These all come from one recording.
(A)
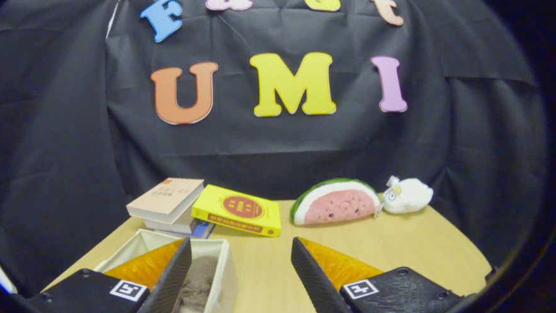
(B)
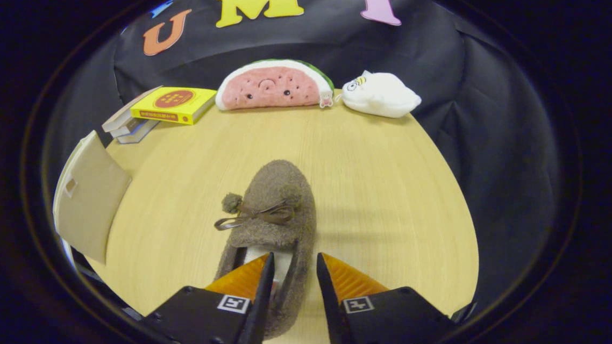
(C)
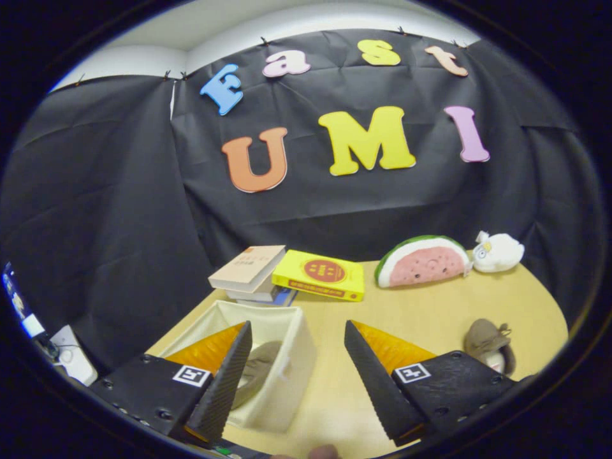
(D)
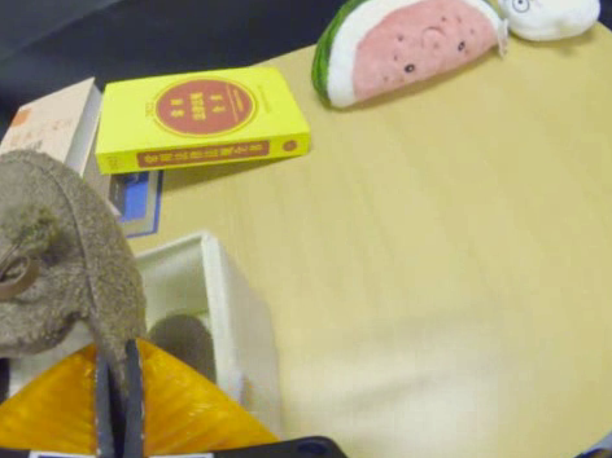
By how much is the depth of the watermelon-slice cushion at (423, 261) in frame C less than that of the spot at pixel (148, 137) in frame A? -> 29.2 cm
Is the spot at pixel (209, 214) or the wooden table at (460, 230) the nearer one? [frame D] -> the wooden table at (460, 230)
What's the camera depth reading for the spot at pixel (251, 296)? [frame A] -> 32.5 cm
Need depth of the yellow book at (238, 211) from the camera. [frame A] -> 55.7 cm
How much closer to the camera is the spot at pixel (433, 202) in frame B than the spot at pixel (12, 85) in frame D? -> 37.5 cm
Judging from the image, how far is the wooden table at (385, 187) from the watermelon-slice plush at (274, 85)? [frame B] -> 33.7 cm
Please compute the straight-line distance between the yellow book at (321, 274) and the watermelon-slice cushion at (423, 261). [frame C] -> 29.4 cm
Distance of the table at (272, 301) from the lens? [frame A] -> 31.2 cm
